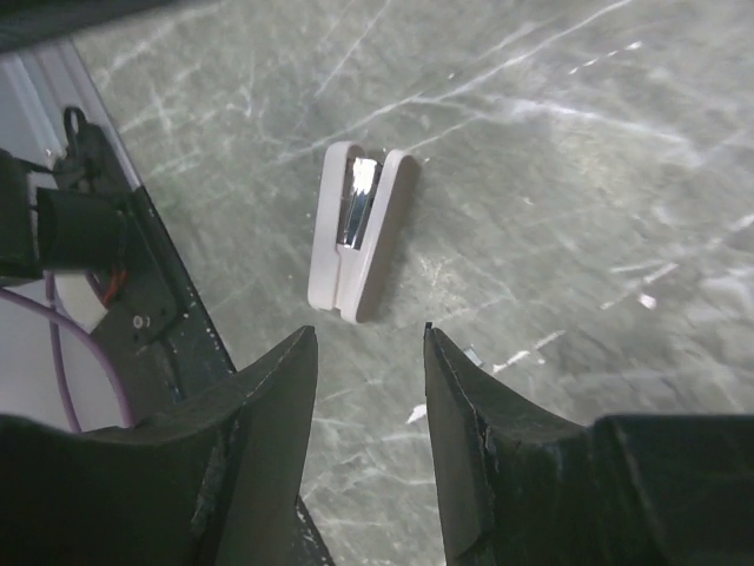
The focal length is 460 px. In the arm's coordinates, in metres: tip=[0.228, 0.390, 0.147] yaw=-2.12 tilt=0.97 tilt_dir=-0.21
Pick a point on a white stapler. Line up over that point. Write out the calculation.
White stapler: at (365, 193)
Spot straight below the gripper: (479, 316)
Gap right in the image: about -0.058 m
Gap up in the image: about 0.070 m
Image right, in the arm's axes = (cos(yaw), sin(yaw)) = (cos(-2.12), sin(-2.12)) = (-0.522, -0.853)
Image up, in the arm's axes = (-sin(yaw), cos(yaw)) = (0.853, -0.522)
Move = gap right * image right + gap up * image up = -0.058 * (-0.522, -0.853) + 0.070 * (0.853, -0.522) = (0.090, 0.013) m
New position = tip + move = (0.228, 0.390) + (0.090, 0.013) = (0.318, 0.403) m
Length of the move = sqrt(0.090^2 + 0.013^2) = 0.091 m
Lined up before the move (within 0.02 m)? 0.091 >= 0.02, so no
